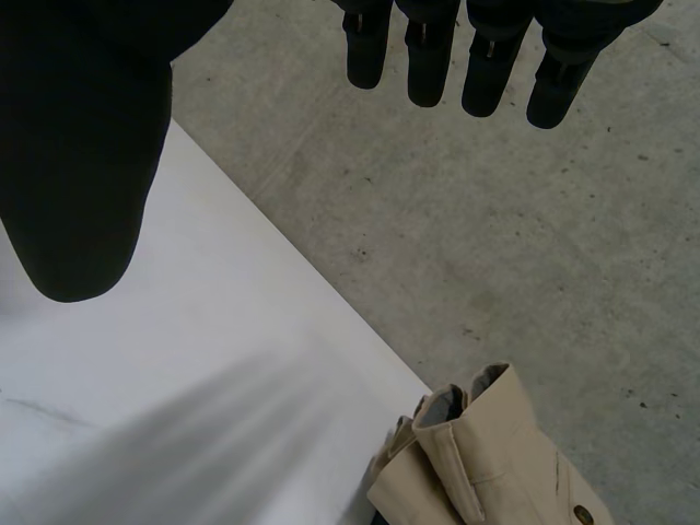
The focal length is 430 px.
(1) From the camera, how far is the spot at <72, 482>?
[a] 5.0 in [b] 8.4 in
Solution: [b]
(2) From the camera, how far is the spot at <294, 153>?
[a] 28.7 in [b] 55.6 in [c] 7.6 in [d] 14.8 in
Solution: [a]
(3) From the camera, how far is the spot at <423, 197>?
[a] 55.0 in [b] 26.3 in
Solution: [b]
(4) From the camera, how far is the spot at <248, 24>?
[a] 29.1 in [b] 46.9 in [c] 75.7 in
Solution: [a]
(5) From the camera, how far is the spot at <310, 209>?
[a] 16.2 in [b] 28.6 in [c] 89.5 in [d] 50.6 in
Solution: [b]
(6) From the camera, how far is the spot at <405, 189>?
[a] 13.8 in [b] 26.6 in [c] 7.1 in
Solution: [b]
